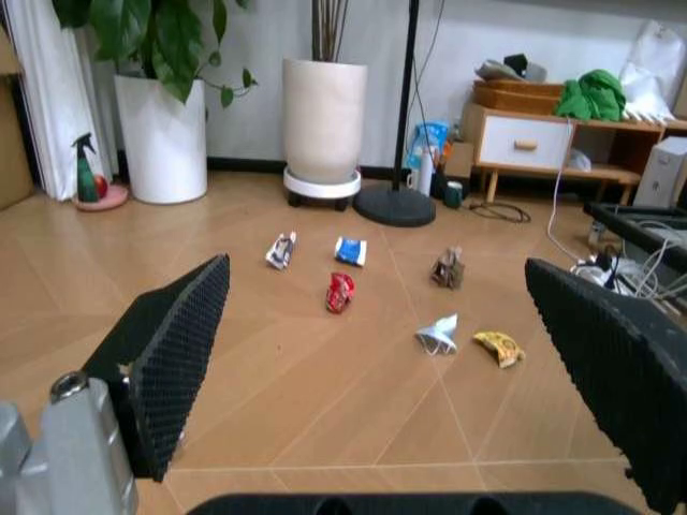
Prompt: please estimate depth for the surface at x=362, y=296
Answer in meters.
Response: Approximately 1.125 m.

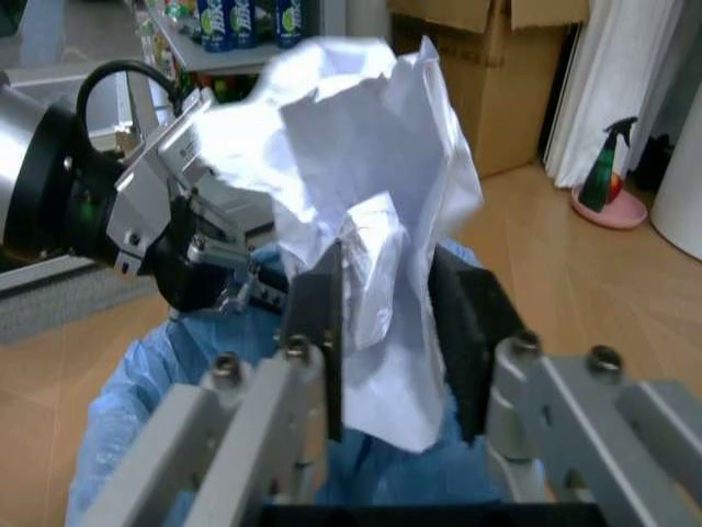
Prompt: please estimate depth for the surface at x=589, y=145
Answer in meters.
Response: Approximately 1.163 m.

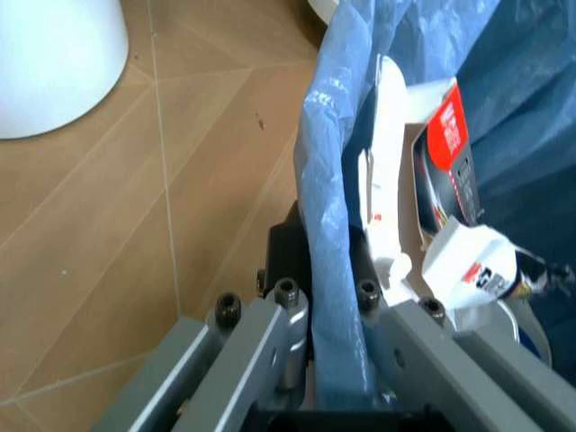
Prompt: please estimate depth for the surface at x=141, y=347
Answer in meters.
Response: Approximately 0.403 m.

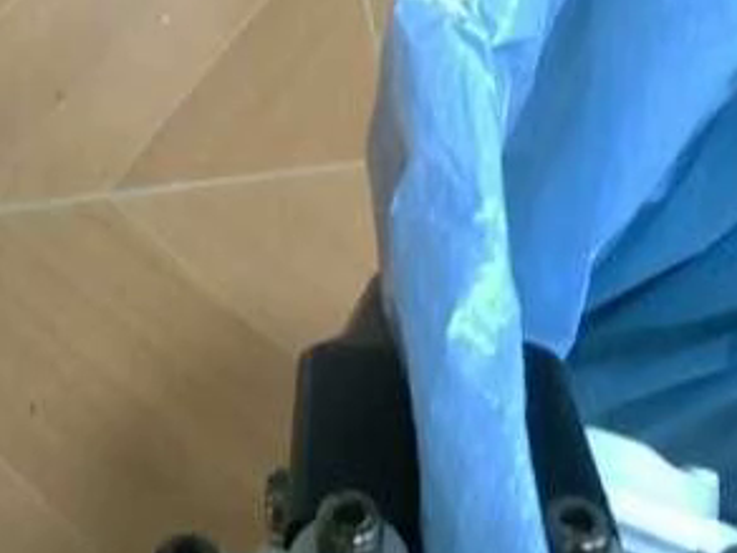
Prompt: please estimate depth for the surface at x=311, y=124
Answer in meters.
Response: Approximately 0.583 m.

